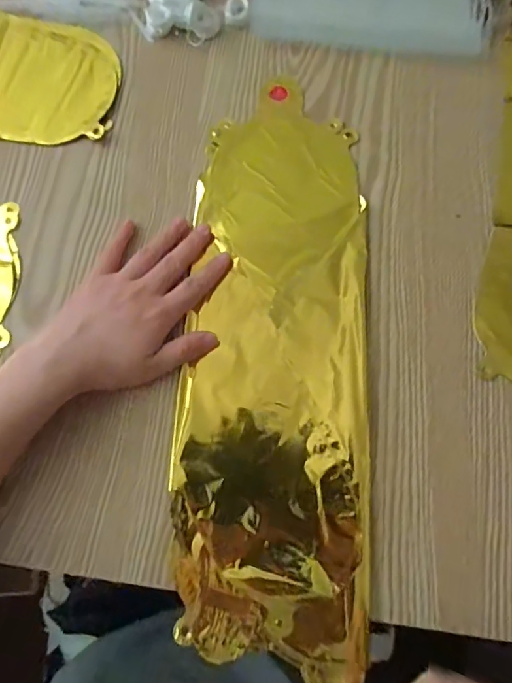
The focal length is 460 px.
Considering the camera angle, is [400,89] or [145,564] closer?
[145,564]

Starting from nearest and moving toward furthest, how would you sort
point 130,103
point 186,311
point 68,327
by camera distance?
point 68,327, point 186,311, point 130,103

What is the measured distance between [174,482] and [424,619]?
0.18 meters

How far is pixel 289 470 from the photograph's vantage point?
0.33m

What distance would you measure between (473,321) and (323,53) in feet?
0.88

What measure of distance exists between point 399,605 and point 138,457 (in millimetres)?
196

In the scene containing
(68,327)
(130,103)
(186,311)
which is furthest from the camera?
(130,103)

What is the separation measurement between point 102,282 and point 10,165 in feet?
0.48

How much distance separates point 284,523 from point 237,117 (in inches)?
12.71

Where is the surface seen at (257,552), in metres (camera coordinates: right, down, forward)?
(0.000, 0.139, 0.316)

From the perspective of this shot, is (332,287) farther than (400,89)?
No

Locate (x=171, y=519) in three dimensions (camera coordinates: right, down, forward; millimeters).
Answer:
(-58, 120, 320)

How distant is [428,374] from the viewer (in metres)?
0.35

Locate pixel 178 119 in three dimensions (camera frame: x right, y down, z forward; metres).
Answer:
(-0.067, -0.192, 0.382)

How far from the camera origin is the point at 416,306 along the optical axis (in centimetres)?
35.8

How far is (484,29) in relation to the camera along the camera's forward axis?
402 millimetres

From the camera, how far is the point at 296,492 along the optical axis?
1.065 feet

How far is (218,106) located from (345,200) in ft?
0.46

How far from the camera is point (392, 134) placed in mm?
388

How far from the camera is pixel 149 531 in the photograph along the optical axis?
1.043 feet

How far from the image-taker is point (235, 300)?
0.35 m

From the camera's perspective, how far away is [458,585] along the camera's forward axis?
0.32 metres

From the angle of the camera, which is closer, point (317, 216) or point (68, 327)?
point (68, 327)
